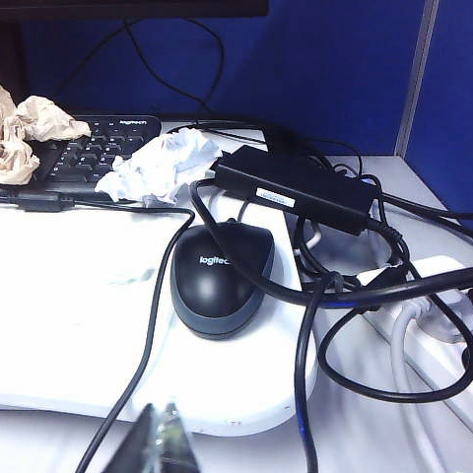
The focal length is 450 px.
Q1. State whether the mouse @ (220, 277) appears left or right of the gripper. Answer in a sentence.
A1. Relative to the end effector, the mouse @ (220, 277) falls on the right.

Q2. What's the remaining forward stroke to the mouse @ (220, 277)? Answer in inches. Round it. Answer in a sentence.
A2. The along-axis distance from the fingertips to the mouse @ (220, 277) works out to 5 in.

